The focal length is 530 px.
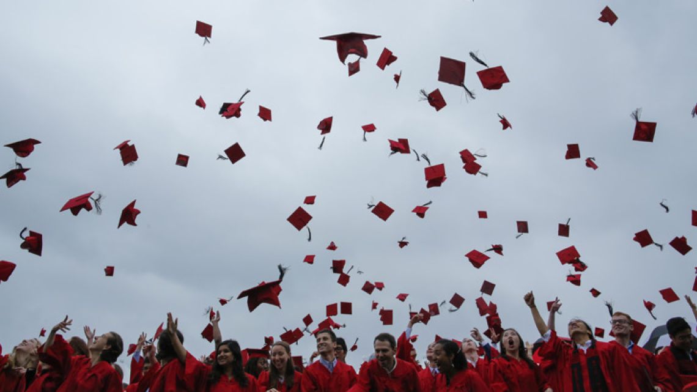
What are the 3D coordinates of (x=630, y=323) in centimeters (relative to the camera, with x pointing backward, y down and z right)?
(-636, 154, 340)

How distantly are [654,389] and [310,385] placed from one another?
3970 millimetres

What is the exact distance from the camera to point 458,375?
20.0 feet

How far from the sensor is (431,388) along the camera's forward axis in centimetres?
665

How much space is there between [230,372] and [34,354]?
2.42 m

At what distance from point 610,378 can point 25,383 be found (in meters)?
6.63

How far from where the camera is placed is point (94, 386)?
5512 millimetres

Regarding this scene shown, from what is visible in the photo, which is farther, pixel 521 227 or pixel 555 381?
pixel 521 227

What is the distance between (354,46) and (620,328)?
17.0 feet

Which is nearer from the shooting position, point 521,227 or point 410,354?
point 410,354

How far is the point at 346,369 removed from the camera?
707 centimetres

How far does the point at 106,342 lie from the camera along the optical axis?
5.76m

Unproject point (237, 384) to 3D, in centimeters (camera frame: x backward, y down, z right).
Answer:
(-566, 202, -119)

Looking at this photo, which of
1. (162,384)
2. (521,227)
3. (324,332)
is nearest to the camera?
(162,384)

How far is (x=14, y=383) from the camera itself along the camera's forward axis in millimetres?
6078

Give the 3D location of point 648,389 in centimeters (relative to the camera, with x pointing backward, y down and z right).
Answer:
(-600, 221, 341)

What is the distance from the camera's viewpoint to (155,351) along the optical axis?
20.4 ft

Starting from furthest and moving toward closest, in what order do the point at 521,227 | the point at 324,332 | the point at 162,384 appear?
the point at 521,227
the point at 324,332
the point at 162,384

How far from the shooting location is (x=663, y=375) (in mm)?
6059

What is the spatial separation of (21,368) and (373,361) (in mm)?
4054

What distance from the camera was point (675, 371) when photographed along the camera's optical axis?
614cm

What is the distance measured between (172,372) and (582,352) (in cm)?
448
